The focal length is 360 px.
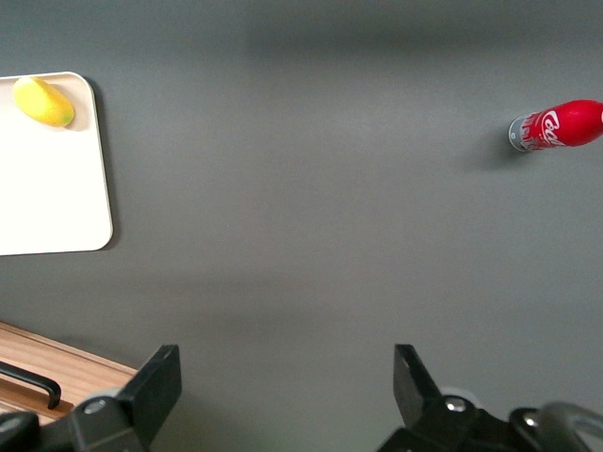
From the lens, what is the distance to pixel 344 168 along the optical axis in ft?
1.734

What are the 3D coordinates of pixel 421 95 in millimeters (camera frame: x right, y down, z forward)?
(163, -185, 510)

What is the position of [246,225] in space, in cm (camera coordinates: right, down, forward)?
(-8.9, -0.2, 54.7)

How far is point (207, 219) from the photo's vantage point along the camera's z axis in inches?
21.61

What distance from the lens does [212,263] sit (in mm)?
558

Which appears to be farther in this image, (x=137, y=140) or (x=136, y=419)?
(x=137, y=140)

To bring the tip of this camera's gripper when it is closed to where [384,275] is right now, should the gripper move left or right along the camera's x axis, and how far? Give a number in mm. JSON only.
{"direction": "right", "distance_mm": 129}

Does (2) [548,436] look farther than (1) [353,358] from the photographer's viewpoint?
No

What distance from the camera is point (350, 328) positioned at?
0.561 metres

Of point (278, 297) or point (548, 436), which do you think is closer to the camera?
point (548, 436)

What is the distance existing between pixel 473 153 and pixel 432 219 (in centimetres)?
11.0

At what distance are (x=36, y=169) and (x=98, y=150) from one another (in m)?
0.105

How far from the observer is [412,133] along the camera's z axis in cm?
51.7

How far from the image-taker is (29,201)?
0.558 m

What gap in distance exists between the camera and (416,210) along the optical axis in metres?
0.532

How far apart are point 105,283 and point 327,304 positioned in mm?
352

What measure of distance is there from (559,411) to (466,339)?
472 mm

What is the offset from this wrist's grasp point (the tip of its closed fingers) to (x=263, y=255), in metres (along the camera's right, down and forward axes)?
(-0.055, -0.009, 0.397)

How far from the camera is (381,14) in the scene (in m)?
0.498

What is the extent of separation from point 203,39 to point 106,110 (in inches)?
7.00

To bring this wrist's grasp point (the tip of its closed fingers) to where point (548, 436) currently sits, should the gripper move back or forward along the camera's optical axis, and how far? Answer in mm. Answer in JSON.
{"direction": "back", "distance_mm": 74}

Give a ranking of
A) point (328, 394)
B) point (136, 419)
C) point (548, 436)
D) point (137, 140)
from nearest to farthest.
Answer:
point (548, 436) < point (136, 419) < point (137, 140) < point (328, 394)

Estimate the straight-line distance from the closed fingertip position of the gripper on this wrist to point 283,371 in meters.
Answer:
0.458

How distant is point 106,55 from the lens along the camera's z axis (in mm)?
524

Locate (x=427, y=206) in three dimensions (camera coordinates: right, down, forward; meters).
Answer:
(0.178, -0.029, 0.530)

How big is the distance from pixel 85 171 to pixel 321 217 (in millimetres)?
366

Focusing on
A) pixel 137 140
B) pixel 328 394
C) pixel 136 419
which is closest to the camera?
pixel 136 419
